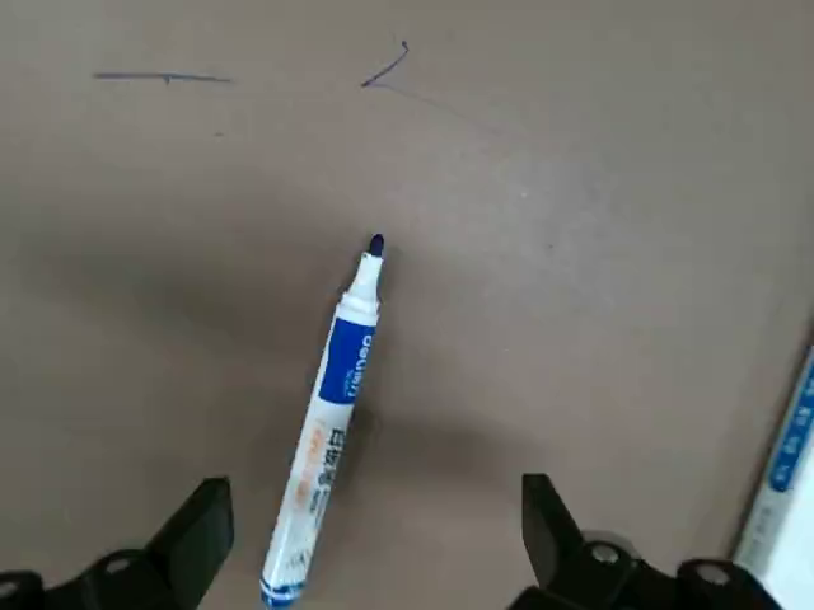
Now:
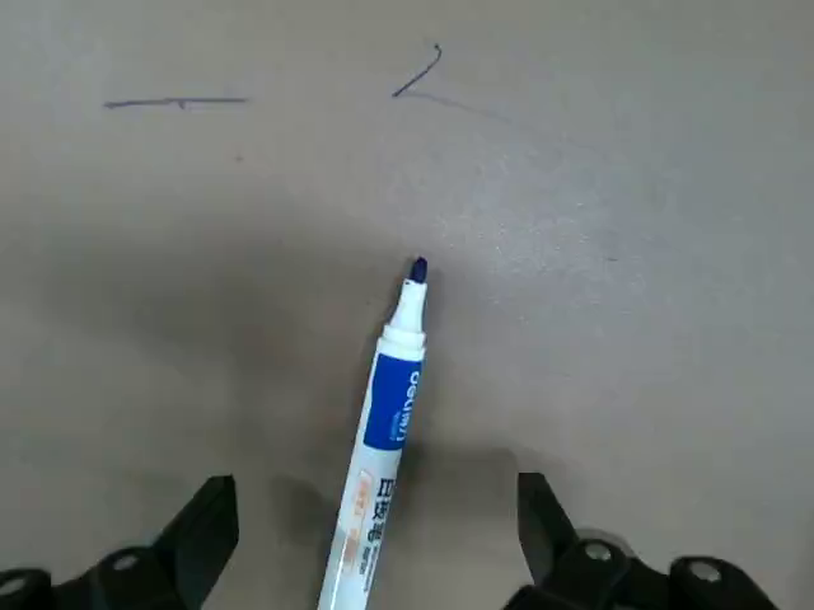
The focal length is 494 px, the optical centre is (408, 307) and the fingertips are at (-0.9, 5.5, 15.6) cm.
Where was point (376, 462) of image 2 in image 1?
[329, 414]
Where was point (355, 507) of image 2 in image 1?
[308, 454]
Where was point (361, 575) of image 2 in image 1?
[311, 515]
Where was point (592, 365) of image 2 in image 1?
[529, 343]
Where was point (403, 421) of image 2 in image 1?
[355, 379]
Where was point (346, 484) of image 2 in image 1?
[301, 434]
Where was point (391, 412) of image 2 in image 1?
[344, 370]
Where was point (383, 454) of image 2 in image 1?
[336, 407]
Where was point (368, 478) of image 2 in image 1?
[321, 428]
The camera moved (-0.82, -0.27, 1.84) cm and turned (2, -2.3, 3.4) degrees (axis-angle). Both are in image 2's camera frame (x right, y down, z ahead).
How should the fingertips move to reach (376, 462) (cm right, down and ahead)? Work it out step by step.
In image 1: (329, 414)
Lens distortion: small
Corrected for the turn = (329, 414) rotated by (-2, 2.3, -3.4) degrees = (356, 436)
Shift in y = 436 - 462 = -26 px
Pixels from centre = 436 - 307 = 129 px
Depth = (focal length × move down - pixels from centre × move ahead) / shift = (494 × (-0.27) - 129 × 1.84) / (-26) = (-133.38 - 237.36) / (-26) = -370.74 / (-26) = 14.3 cm
Right of the camera = (x - centre x) × depth / focal length = (376 - 408) × 14.3 / 494 = -0.9 cm
Down from the camera = (y - centre y) × depth / focal length = (462 - 307) × 14.3 / 494 = 4.5 cm
Offset = (right, down, depth) - fingertips = (-0.9, 4.5, 14.3) - (-0.9, 5.5, 15.6) = (0.0, -1.0, -1.3) cm
Between the fingers? maybe
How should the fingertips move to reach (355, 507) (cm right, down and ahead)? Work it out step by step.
In image 1: (308, 454)
Lens distortion: small
Corrected for the turn = (308, 454) rotated by (-2, 2.3, -3.4) degrees = (337, 477)
Shift in y = 477 - 507 = -30 px
Pixels from centre = 477 - 307 = 170 px
Depth = (focal length × move down - pixels from centre × move ahead) / shift = (494 × (-0.27) - 170 × 1.84) / (-30) = (-133.38 - 312.8) / (-30) = -446.18 / (-30) = 14.9 cm
Right of the camera = (x - centre x) × depth / focal length = (355 - 408) × 14.9 / 494 = -1.6 cm
Down from the camera = (y - centre y) × depth / focal length = (507 - 307) × 14.9 / 494 = 6.0 cm
Offset = (right, down, depth) - fingertips = (-1.6, 6.0, 14.9) - (-0.9, 5.5, 15.6) = (-0.7, 0.5, -0.7) cm
Between the fingers? yes
